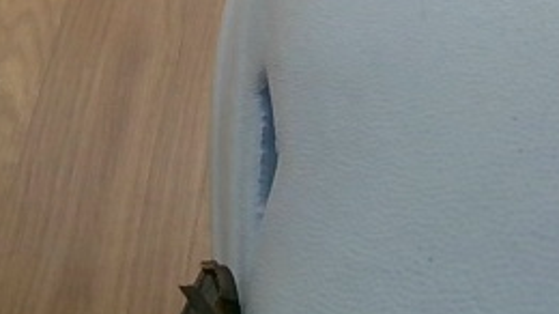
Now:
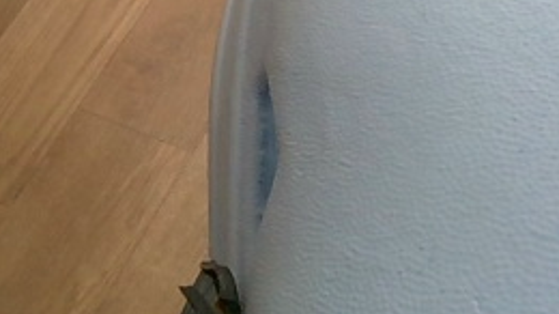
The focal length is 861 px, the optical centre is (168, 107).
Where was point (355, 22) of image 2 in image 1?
moved
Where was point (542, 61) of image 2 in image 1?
moved
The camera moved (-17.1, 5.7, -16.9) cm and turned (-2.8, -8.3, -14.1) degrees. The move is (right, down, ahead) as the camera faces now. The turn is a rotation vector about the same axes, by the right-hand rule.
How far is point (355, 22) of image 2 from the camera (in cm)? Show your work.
Same point in image 1: it moved, so can't triangulate
Estimated depth ~ 8.2 cm
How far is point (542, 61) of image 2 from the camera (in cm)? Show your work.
Same point in image 1: it moved, so can't triangulate
Estimated depth ~ 6.9 cm
